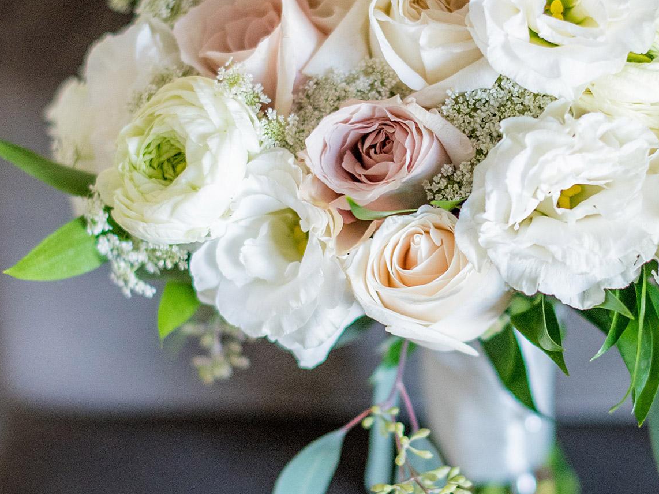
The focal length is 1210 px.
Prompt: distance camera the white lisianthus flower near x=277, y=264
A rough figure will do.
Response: ~36 centimeters

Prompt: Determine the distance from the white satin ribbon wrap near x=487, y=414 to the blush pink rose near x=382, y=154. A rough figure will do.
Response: ~18 centimeters

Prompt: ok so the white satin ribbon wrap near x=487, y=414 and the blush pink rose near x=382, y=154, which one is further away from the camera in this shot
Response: the white satin ribbon wrap

